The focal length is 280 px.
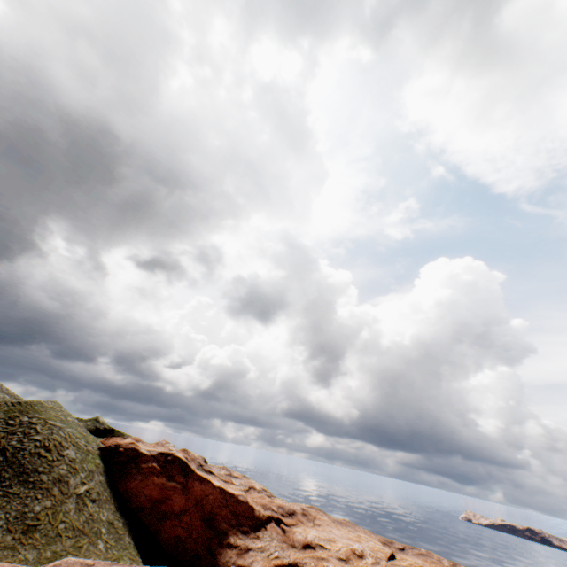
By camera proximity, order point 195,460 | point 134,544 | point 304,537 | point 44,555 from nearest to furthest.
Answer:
point 44,555 → point 134,544 → point 304,537 → point 195,460

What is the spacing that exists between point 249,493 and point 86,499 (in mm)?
34470

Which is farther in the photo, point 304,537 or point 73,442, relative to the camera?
point 304,537

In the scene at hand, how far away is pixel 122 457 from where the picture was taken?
36875 mm

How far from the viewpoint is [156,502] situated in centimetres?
3478

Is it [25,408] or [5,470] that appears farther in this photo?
[25,408]

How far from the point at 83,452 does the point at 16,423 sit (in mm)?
7799

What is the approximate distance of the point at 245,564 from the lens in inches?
1291

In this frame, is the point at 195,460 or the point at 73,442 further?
the point at 195,460

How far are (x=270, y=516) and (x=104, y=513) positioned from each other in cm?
2369

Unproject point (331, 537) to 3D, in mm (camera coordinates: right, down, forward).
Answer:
(7451, 39170, 43750)

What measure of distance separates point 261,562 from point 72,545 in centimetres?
2094

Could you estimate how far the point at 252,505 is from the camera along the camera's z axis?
4106cm

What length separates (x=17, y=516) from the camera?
76.7ft

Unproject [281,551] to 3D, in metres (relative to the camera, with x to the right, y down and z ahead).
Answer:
(-0.28, 33.41, 35.34)

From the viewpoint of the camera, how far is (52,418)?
35.8 meters

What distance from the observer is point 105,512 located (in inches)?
1173

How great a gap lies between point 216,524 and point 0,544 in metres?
22.9

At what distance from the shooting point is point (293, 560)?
34188 mm

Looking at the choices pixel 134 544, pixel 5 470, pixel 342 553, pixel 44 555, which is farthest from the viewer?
pixel 342 553

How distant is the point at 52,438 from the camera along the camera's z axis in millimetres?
31516

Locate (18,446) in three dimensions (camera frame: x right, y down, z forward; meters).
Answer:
(-26.82, 16.43, 28.66)

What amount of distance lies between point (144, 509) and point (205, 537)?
26.3 ft
